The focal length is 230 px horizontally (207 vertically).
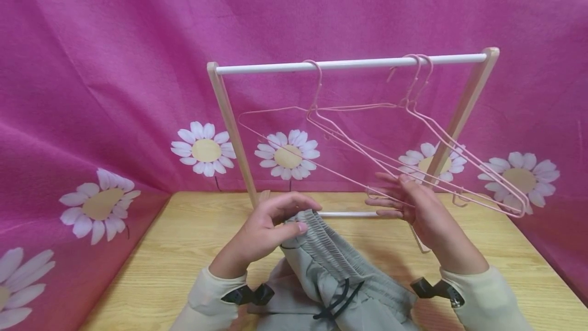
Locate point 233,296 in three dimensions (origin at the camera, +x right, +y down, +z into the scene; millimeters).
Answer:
(-82, 209, 332)

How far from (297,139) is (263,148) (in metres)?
0.098

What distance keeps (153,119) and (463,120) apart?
2.123 feet

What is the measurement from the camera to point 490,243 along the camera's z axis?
56.9cm

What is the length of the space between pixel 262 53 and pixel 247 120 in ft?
0.573

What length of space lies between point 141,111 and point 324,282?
1.798 ft

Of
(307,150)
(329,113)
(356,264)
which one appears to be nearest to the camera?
(356,264)

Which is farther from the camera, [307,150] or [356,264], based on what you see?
[307,150]

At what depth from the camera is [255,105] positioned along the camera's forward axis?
0.541m

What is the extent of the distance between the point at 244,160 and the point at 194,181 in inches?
11.71

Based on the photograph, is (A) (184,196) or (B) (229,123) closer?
(B) (229,123)

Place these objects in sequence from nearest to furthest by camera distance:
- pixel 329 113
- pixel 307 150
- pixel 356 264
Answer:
pixel 356 264 → pixel 329 113 → pixel 307 150

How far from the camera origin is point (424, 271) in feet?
1.667

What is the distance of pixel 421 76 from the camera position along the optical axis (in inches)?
14.17

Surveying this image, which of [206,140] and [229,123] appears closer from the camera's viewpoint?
[229,123]

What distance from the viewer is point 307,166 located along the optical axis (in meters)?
0.679

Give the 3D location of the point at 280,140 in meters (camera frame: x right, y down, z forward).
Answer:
(-0.027, -0.078, 0.627)

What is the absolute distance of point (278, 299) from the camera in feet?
1.500

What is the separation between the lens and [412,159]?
0.620 metres

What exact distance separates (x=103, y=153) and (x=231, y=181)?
0.336 meters

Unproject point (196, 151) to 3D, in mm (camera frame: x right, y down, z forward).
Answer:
(-255, -42, 629)

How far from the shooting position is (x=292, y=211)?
37.6cm

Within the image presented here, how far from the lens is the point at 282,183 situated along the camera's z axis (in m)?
0.725
